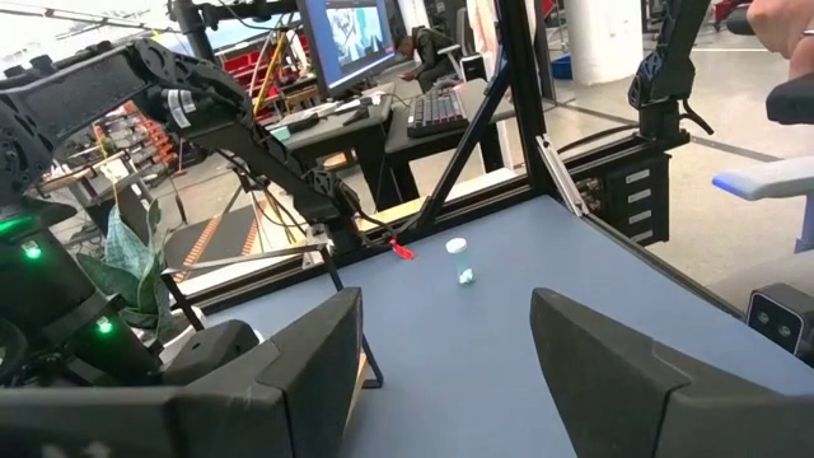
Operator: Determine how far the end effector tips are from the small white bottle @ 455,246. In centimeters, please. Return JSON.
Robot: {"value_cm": 45}
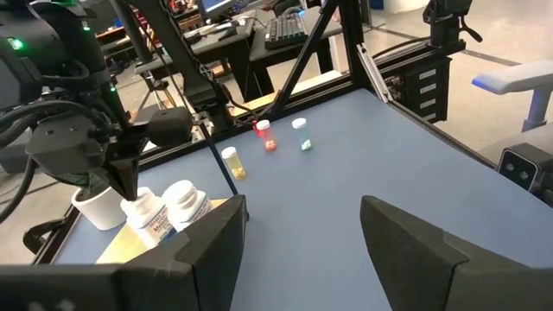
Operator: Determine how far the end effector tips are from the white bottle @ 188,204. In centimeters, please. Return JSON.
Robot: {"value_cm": 25}
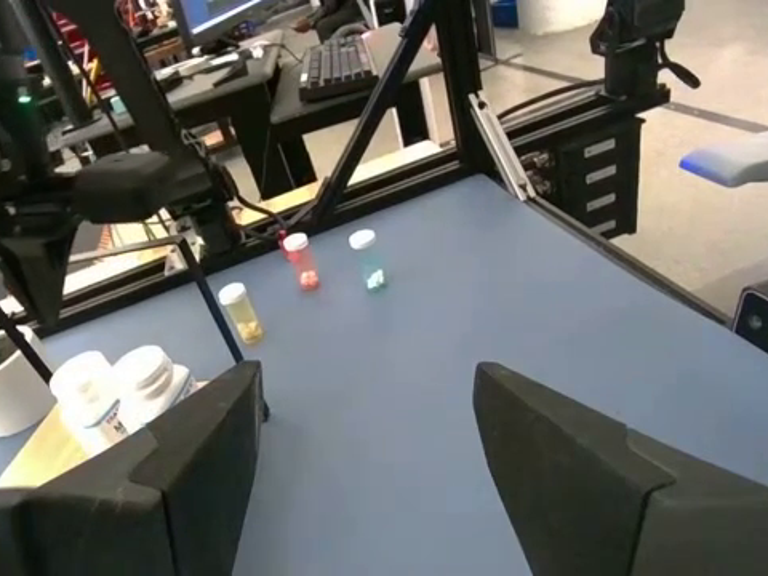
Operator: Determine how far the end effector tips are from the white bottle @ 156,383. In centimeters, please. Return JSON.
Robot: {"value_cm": 25}
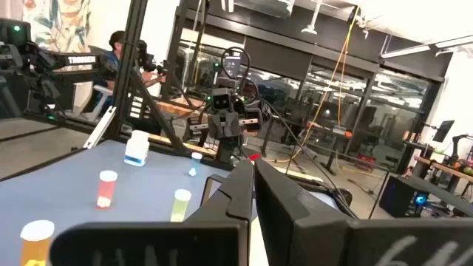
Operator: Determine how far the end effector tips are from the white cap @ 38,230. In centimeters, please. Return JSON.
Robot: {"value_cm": 27}
